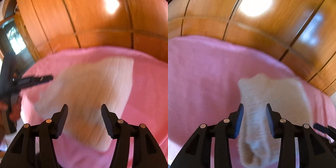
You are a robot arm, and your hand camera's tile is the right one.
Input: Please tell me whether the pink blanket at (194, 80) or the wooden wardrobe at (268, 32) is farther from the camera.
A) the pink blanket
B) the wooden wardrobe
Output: B) the wooden wardrobe
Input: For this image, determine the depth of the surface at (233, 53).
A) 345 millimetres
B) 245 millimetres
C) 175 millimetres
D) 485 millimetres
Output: A) 345 millimetres
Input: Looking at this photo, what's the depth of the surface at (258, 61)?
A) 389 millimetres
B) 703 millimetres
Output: A) 389 millimetres
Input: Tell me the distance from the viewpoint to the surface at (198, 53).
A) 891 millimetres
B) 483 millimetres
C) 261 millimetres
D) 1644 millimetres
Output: C) 261 millimetres
